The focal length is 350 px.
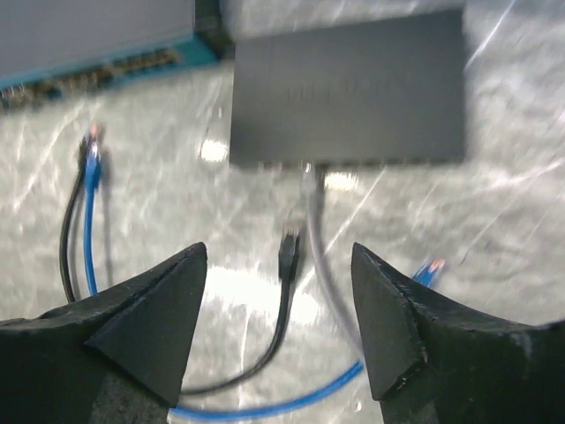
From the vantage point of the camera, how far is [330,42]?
0.793 ft

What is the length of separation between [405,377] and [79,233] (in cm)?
33.3

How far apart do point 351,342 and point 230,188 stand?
14.8cm

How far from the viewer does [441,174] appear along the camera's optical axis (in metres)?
0.235

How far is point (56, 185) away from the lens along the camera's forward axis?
1.113 ft

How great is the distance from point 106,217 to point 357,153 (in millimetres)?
235

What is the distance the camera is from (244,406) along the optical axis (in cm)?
26.1

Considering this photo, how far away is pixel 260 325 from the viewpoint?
263 millimetres

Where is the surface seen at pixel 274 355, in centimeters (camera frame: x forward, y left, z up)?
(25.8, 1.1, -10.8)

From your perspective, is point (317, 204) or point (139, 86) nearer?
point (317, 204)

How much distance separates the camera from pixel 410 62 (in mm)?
224

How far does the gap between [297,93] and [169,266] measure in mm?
170

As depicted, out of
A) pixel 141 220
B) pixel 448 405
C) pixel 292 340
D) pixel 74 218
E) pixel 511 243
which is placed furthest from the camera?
pixel 74 218

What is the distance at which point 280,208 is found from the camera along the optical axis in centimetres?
26.8

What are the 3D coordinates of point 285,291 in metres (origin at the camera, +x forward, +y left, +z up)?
(0.253, 0.003, -0.059)

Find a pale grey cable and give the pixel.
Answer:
(314, 221)

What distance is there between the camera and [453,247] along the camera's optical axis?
0.229m

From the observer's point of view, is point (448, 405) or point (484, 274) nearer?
point (448, 405)
